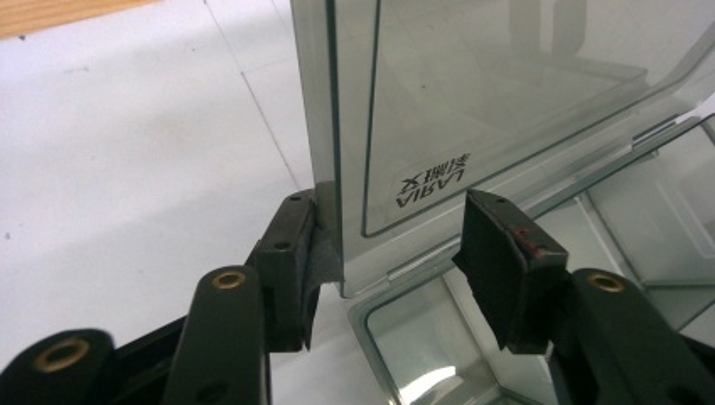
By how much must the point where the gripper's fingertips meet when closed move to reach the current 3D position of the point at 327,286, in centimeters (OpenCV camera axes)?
(-2.3, 2.9, 4.7)

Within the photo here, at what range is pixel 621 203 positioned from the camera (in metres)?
0.18

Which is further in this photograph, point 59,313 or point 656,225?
point 656,225

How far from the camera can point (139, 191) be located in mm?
155

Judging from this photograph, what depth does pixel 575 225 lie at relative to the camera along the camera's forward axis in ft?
0.62

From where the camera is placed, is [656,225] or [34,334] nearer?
[34,334]

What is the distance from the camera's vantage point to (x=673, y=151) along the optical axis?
0.710 feet

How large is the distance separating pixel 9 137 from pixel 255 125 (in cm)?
9.9

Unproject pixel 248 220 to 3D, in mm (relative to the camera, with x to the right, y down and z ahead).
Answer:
(-48, 8, 160)

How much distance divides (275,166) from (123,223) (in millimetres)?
67

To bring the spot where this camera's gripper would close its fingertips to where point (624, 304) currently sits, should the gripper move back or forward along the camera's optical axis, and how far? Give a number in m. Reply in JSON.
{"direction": "back", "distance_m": 0.051}

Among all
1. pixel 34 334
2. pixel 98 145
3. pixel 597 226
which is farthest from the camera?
pixel 597 226

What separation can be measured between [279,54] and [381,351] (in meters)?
0.15

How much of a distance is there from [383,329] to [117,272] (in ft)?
0.37

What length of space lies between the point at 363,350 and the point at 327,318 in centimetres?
2.0

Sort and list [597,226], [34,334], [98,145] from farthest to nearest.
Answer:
[597,226]
[98,145]
[34,334]

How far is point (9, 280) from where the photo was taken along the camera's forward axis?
0.14 m

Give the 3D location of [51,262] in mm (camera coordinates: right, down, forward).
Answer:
(-120, 23, 142)

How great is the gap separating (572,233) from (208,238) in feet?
0.58

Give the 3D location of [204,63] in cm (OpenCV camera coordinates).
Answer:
(-7.4, -6.7, 17.5)

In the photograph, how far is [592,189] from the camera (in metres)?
0.19

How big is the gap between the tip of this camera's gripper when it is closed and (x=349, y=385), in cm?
7.9

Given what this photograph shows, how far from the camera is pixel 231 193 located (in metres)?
0.16

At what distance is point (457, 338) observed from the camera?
0.537 ft

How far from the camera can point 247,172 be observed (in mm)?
166

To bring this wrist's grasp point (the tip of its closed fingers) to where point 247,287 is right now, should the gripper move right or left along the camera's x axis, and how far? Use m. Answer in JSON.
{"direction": "left", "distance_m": 0.029}
